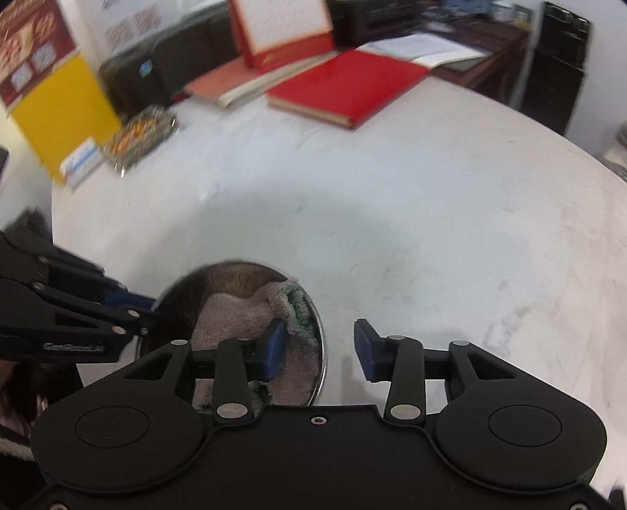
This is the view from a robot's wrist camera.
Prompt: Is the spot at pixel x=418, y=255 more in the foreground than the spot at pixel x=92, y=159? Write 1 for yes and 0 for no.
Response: 1

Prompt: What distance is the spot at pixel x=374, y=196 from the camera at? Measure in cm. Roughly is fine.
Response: Approximately 30 centimetres.

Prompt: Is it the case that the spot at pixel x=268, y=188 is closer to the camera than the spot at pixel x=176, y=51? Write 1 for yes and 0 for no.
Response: 1

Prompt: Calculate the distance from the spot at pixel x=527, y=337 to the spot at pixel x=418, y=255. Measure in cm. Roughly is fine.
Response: Approximately 13 centimetres.

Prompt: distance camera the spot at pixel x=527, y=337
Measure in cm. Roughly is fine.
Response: Approximately 19 centimetres.

